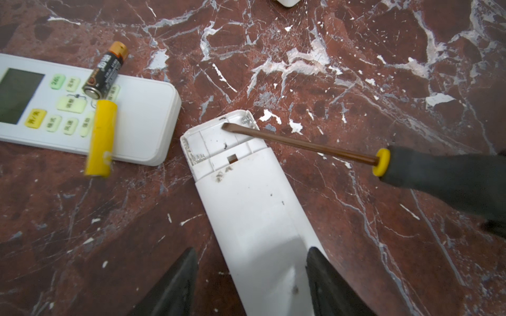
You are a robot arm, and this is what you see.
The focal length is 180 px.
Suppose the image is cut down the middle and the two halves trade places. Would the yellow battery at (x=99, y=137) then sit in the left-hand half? no
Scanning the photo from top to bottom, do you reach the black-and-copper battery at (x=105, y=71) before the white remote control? yes
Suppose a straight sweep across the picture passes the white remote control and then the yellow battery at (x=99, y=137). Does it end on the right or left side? left
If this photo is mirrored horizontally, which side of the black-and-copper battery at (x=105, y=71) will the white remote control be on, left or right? left
